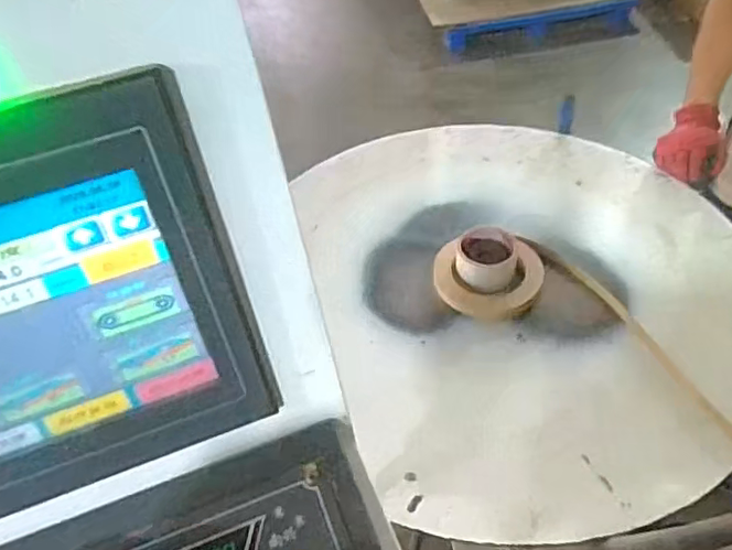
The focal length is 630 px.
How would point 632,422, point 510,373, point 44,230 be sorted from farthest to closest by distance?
point 510,373, point 632,422, point 44,230

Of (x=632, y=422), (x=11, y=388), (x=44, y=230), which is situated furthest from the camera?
(x=632, y=422)

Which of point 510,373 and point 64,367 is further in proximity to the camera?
point 510,373

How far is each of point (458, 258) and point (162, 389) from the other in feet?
2.141

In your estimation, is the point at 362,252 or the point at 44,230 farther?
the point at 362,252

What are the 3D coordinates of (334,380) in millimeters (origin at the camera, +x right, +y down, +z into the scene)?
(-19, 63, 377)

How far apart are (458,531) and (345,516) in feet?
1.240

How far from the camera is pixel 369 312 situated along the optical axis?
2.891ft

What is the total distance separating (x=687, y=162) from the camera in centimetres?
106.0

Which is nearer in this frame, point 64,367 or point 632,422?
point 64,367

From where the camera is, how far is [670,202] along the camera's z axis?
1.024 metres

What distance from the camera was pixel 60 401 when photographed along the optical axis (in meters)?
0.310

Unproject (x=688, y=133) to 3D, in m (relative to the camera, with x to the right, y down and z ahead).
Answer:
(0.530, -0.232, 1.049)

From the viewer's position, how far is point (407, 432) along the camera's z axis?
2.520 feet

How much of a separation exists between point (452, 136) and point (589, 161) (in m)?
0.251

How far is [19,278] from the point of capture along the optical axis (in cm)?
27.0

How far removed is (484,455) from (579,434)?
116 millimetres

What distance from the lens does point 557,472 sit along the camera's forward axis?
2.403ft

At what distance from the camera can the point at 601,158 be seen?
44.55 inches

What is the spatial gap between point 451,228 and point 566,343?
0.874ft

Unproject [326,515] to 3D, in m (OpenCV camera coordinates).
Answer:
(-0.022, 0.134, 0.354)

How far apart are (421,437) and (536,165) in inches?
22.71

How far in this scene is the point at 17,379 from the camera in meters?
0.297
